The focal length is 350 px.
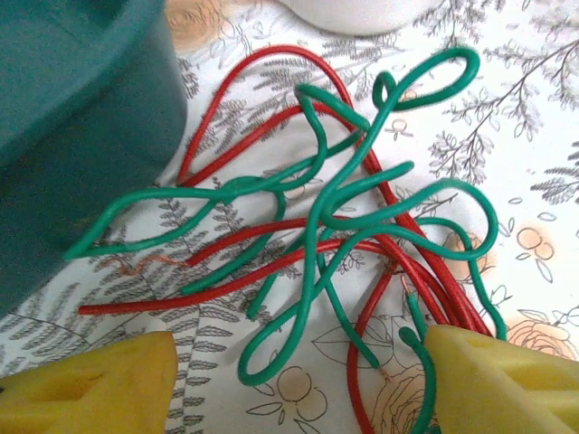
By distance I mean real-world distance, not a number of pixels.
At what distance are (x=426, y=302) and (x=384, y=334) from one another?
17 millimetres

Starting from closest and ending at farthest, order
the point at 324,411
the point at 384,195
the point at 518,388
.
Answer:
the point at 518,388 < the point at 324,411 < the point at 384,195

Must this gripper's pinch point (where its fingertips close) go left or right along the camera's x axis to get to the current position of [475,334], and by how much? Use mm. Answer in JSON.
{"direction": "right", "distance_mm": 42}

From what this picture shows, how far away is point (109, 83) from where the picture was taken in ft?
0.242

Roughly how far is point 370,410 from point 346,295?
0.036 metres

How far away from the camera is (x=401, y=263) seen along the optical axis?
4.49 inches

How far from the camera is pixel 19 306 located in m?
0.117

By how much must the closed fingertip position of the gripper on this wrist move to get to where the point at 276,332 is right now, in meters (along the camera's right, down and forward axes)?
(-0.007, 0.003, 0.021)

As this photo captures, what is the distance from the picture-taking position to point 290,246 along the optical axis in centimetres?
12.4

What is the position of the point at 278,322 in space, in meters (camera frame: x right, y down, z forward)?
(-0.005, 0.034, 0.114)

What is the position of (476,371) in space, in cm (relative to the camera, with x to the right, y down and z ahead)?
(3.6, 3.0, 6.8)

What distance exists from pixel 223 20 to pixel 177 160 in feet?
0.250

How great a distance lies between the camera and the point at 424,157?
0.452ft

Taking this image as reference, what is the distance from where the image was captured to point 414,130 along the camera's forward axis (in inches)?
5.61

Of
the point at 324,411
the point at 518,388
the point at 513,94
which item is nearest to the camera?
the point at 518,388

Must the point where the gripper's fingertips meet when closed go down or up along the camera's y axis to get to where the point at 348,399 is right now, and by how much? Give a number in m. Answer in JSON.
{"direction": "down", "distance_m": 0.022}

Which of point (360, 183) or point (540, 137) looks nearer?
point (360, 183)

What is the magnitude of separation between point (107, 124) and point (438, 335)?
3.81 inches

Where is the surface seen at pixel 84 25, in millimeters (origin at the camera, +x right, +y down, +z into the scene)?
(-93, -86, 155)

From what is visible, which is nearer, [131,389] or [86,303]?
[131,389]

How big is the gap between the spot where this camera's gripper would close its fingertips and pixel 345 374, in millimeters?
27

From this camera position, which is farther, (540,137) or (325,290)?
(540,137)

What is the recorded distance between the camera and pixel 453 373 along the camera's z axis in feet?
0.253

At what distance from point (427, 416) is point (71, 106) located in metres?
0.116

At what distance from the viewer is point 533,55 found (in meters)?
0.157

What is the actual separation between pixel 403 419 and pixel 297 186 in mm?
83

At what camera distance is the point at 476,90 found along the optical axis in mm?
150
